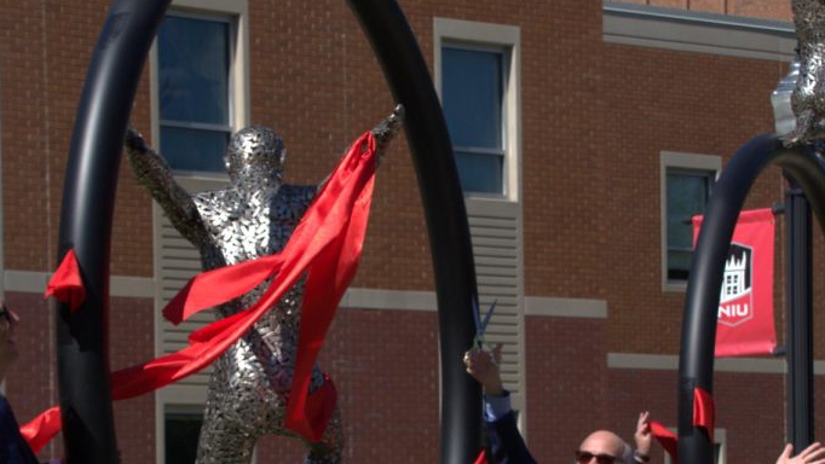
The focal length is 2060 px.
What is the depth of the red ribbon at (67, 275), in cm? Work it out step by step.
Edges: (69, 250), (70, 308)
Physical span ~ 16.6 cm
Span in pixels = sqrt((70 - 69)**2 + (308 - 250)**2) = 58 px
Depth = focal length * physical span / span in pixels = 2060 * 16.6 / 58 = 589.6 cm
